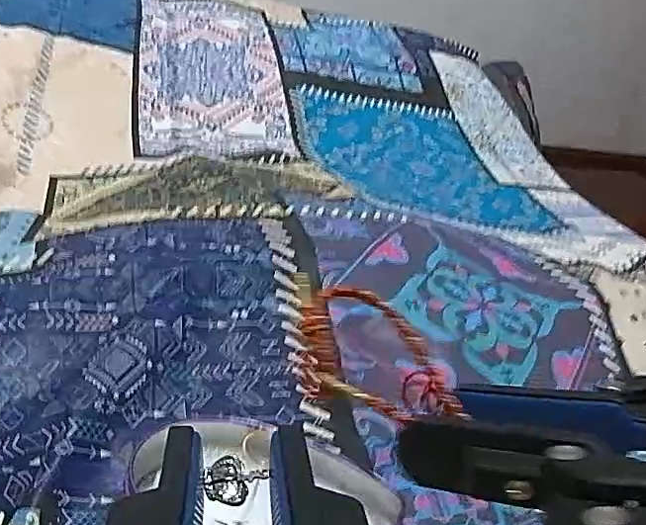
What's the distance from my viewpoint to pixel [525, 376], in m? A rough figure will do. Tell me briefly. Around 0.32 m.
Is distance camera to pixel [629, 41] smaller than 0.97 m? Nope
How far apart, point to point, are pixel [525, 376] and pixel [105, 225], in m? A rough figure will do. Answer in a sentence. I'd say 0.25 m.
